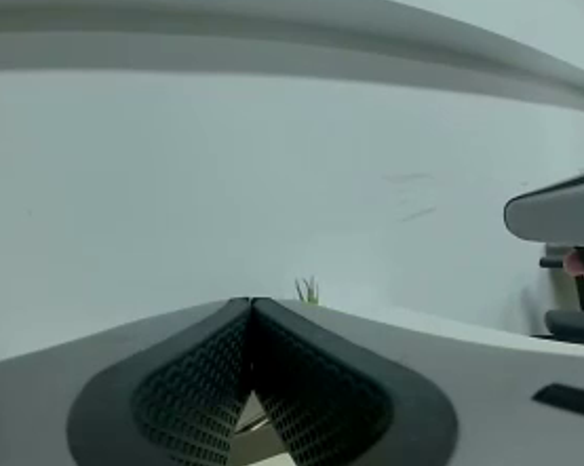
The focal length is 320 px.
Taking depth into account, the spot at pixel (3,336) and the spot at pixel (43,273) are six inches apart.
The spot at pixel (43,273) lies at roughly nineteen inches from the camera.
Seen from the camera, the spot at pixel (412,315) lies further off than the spot at pixel (3,336) by about fifteen inches.
